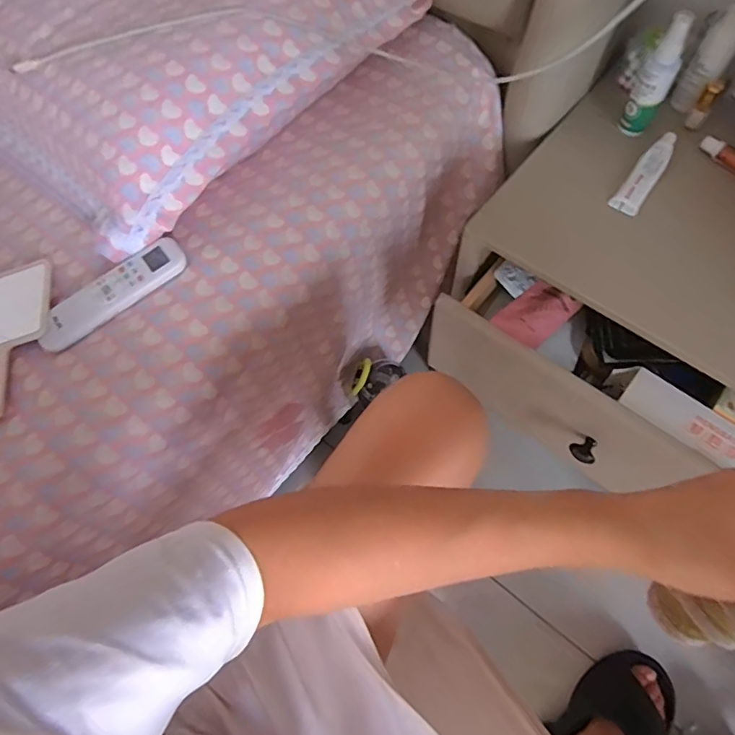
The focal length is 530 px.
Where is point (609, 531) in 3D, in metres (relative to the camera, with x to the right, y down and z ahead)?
(0.116, 0.079, 0.254)

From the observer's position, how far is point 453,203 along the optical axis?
2.147ft

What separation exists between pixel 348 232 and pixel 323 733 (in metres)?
0.411

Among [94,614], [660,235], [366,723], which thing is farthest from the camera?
[660,235]

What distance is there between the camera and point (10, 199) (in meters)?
0.550

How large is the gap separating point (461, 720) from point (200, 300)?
480 mm

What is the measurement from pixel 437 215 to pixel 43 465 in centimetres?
49.9

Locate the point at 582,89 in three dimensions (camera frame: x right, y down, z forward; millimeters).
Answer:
(244, -316, 602)

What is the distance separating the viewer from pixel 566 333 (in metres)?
0.592

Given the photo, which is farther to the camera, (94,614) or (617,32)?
(617,32)

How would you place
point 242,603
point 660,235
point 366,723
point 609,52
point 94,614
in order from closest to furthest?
point 94,614 → point 242,603 → point 366,723 → point 660,235 → point 609,52

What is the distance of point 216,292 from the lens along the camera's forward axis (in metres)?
0.479

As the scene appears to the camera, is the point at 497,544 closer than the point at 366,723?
Yes

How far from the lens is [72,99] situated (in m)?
0.477

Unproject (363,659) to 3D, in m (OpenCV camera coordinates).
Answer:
(-0.003, 0.204, 0.370)

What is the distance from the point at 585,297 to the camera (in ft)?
1.884

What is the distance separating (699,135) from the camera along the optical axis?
1.860 feet

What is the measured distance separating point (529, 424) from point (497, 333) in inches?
4.20

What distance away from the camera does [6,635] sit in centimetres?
19.5

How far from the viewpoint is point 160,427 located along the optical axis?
0.452 m

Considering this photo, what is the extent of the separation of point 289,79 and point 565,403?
0.423m

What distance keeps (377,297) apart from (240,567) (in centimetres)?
42.8

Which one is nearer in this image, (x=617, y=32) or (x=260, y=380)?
(x=260, y=380)
